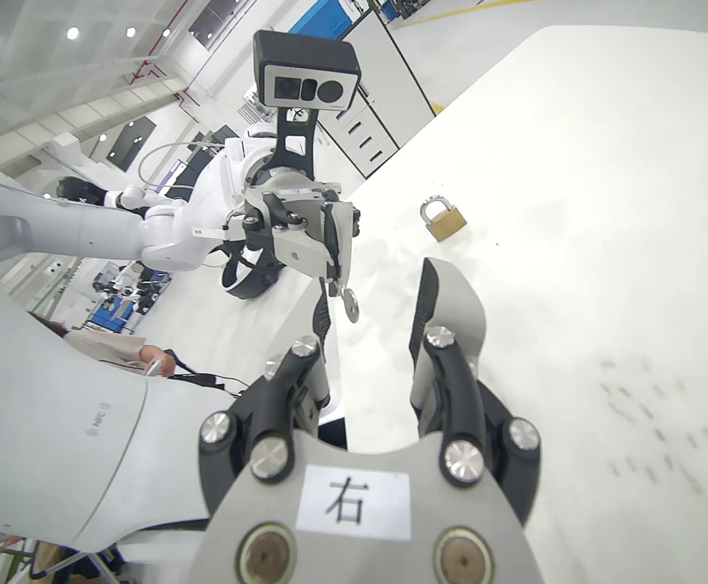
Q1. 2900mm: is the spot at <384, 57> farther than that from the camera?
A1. No

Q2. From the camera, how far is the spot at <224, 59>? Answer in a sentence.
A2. The camera's distance to the spot at <224, 59> comes out to 4855mm.

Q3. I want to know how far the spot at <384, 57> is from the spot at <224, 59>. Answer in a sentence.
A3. Between the spot at <384, 57> and the spot at <224, 59>, the distance is 5156mm.

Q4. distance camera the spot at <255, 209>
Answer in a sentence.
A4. The camera is separated from the spot at <255, 209> by 196mm.

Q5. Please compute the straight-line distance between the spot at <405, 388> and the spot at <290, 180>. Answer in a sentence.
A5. As the crow flies, the spot at <405, 388> to the spot at <290, 180> is 232mm.

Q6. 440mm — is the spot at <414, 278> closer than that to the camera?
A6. Yes

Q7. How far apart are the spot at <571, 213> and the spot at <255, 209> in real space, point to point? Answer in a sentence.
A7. A straight line from the spot at <571, 213> to the spot at <255, 209> would be 291mm long.

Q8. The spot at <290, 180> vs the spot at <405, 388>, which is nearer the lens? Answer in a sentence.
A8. Comparing the spot at <290, 180> with the spot at <405, 388>, the nearer to the camera is the spot at <290, 180>.

